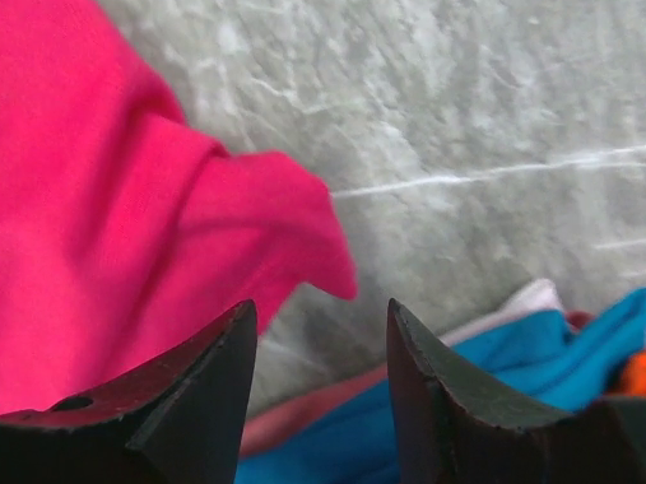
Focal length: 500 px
Input: How far are pixel column 212, row 260 and pixel column 613, row 28 from each other? Use inches. Roughly is fine.
Output: Approximately 7 inches
Input: Find the distance between pixel column 613, row 28 and the camera. Use inches. Roughly is fine.
Output: Approximately 7 inches
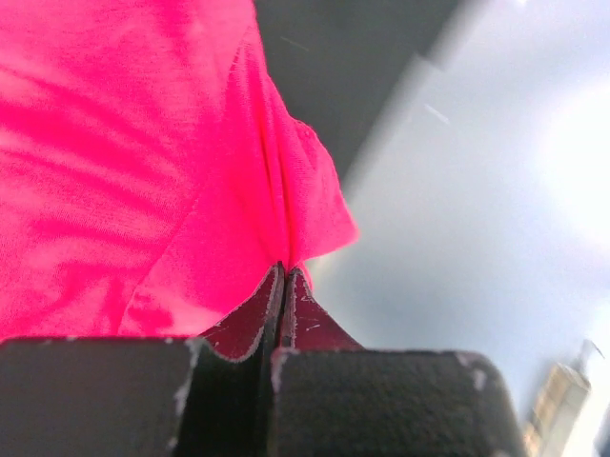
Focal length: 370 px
Input: How far are pixel column 106, row 246 and pixel column 481, row 252 from each other? Use inches. Roughly is fine.
Output: Approximately 11 inches
Input: Find the distance between pixel column 580, row 206 and the camera. Use inches. Roughly is fine.
Output: Approximately 14 inches
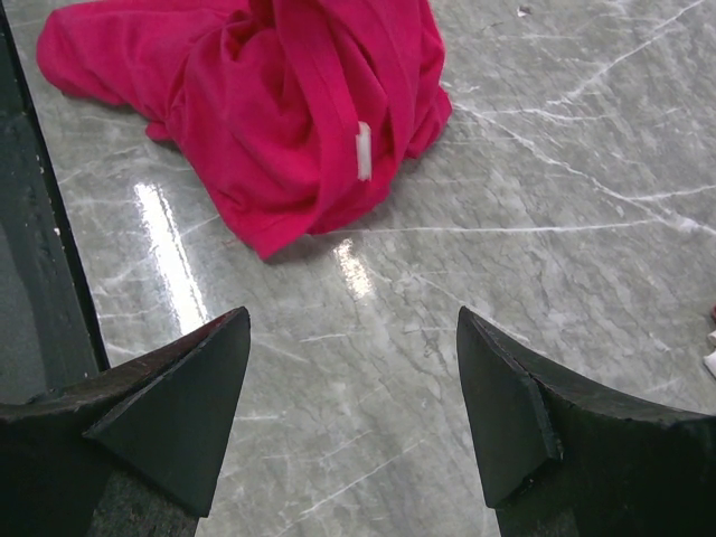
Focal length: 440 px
Input: How far are pixel column 112, row 244 and pixel column 411, row 162 from each other? Use inches. Roughly is fine.
Output: Approximately 9 inches
Input: Find the distance between pixel column 144, row 106 and the camera. Use inches. Roughly is fine.
Output: Approximately 12 inches
